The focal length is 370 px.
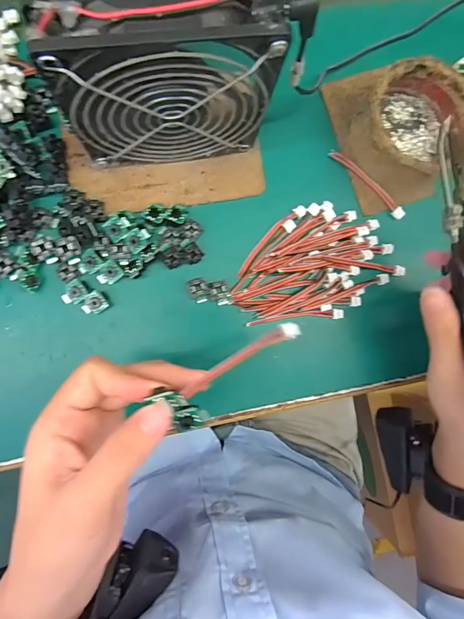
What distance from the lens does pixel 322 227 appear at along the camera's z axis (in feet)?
0.950

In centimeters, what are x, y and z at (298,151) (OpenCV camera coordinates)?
(5.2, -12.5, 29.5)

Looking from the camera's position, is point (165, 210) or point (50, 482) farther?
point (165, 210)

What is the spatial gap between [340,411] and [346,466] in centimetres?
7.1

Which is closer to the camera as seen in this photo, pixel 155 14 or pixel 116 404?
pixel 155 14

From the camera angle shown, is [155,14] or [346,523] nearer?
[155,14]

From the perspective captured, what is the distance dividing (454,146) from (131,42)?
21.1 centimetres

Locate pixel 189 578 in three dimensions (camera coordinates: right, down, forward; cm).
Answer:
(-2.8, 17.7, 24.5)

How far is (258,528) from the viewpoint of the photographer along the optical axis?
11.49 inches

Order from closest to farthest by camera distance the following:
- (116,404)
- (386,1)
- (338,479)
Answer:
(116,404) < (386,1) < (338,479)

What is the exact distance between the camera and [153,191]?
0.282 m

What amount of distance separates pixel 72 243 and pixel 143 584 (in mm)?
226

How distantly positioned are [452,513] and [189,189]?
12.41 inches

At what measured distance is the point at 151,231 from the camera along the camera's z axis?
0.277 metres

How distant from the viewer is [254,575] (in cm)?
24.8

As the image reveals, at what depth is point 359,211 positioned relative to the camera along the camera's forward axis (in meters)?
0.298

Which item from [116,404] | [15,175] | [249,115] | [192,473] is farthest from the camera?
[192,473]

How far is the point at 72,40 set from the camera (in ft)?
0.534

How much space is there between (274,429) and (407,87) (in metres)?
0.370

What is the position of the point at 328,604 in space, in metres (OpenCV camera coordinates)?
(0.059, 0.180, 0.228)

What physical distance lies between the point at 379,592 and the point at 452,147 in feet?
0.975

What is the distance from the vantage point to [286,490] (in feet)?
1.303

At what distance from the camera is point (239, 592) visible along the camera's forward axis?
0.771ft
